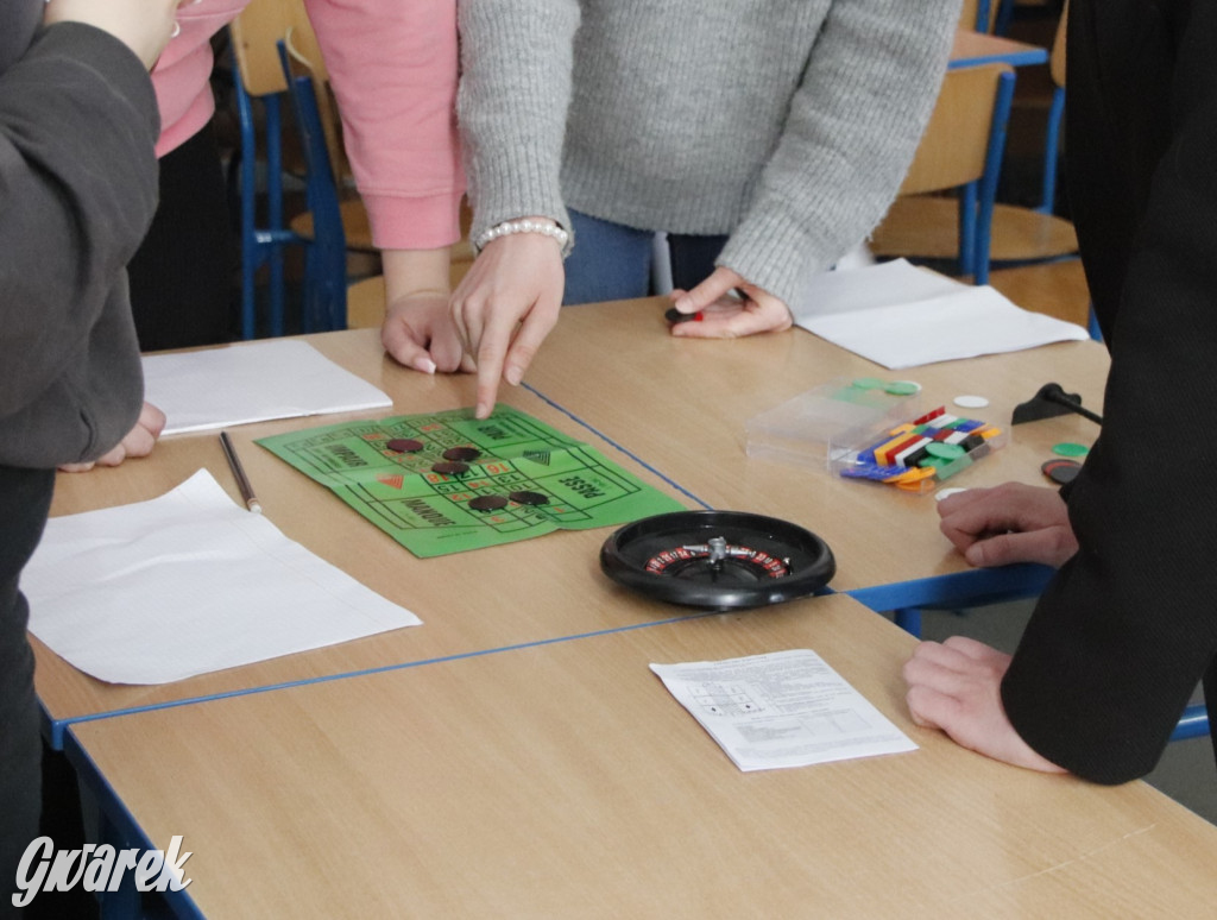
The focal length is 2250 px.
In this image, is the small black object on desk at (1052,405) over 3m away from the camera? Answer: no
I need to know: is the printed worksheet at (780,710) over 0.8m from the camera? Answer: yes
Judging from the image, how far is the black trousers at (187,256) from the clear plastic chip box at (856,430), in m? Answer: My estimate is 0.58m.
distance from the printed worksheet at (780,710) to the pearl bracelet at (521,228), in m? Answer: 0.53m
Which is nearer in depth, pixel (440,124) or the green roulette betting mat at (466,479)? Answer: I'd say the green roulette betting mat at (466,479).
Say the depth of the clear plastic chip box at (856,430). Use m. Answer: 1.47m from the camera.
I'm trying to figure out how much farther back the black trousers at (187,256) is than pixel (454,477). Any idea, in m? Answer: Looks like 0.34m.
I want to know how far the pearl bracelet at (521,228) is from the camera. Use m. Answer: Around 1.57m.
